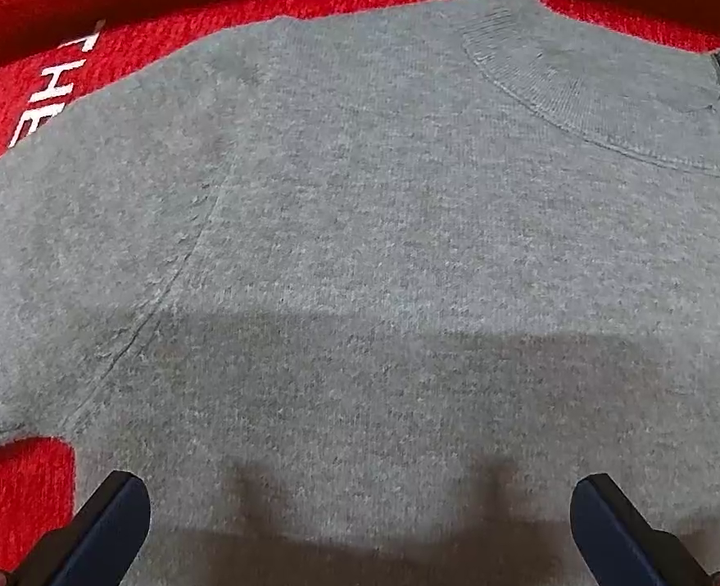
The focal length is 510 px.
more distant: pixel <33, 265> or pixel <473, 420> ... pixel <33, 265>
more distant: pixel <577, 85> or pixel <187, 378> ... pixel <577, 85>
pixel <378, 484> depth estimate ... 15.9 centimetres
